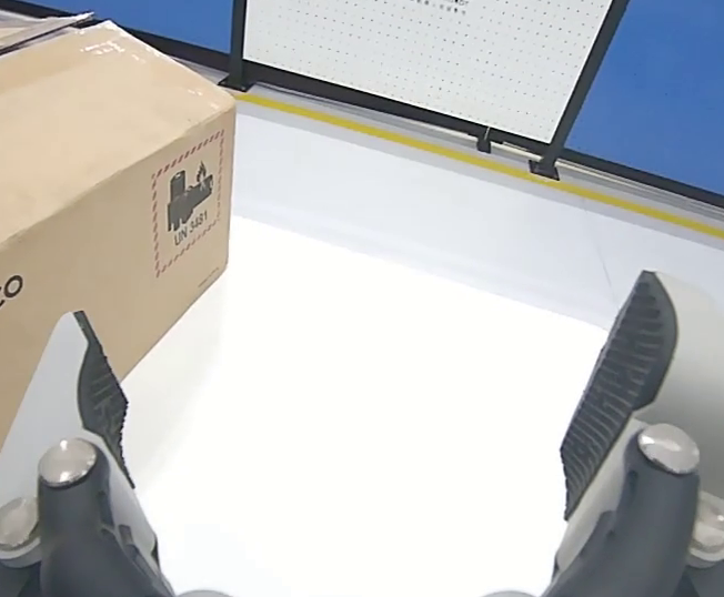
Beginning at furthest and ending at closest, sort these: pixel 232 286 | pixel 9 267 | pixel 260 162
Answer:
pixel 260 162
pixel 232 286
pixel 9 267

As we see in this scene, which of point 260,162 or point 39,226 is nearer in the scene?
point 39,226

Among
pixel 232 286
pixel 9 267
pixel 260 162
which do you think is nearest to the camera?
pixel 9 267

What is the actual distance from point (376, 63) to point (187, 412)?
2.210 m

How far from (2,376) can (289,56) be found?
7.714 feet

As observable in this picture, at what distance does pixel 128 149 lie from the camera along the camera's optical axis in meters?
0.324

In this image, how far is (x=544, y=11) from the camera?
2048 mm

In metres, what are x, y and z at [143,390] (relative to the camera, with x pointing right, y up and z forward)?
(-0.158, -0.073, 0.394)

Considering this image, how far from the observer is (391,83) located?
2.356 meters

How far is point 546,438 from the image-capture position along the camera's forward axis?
0.432m

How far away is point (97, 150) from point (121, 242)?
5.7 cm

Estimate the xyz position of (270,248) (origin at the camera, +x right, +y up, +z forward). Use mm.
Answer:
(-96, 38, 543)

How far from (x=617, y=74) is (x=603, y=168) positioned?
1.415 feet

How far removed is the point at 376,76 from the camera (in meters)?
2.351

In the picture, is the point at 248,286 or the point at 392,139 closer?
the point at 248,286

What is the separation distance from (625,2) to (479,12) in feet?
1.862

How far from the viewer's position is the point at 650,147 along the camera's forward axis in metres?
2.292

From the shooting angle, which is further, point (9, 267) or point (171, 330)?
point (171, 330)

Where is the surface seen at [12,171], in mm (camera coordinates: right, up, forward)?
(-183, 62, 279)

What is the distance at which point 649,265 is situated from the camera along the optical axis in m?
1.884

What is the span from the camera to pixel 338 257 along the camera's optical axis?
548mm

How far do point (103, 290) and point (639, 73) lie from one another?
7.777 ft

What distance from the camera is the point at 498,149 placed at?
7.928 feet
